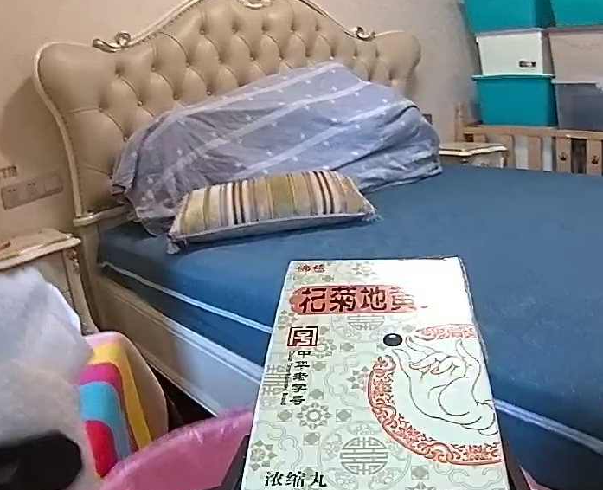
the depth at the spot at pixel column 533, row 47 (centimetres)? 290 cm.
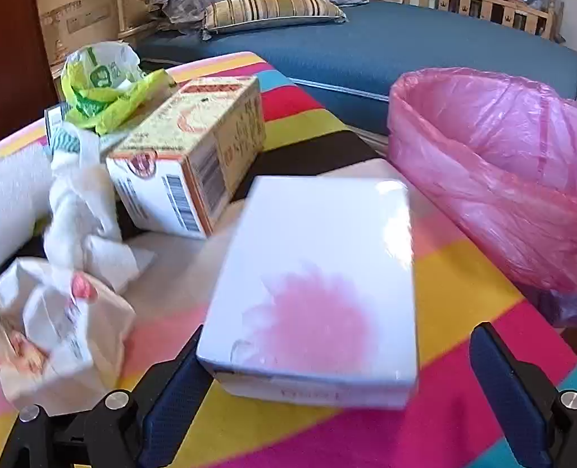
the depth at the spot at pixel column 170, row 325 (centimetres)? 14 cm.
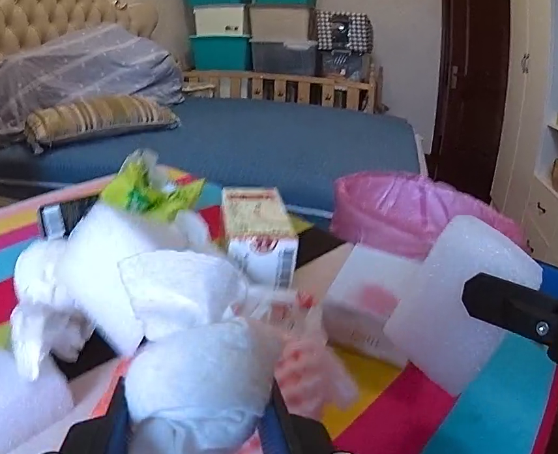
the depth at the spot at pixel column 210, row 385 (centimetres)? 10 cm.
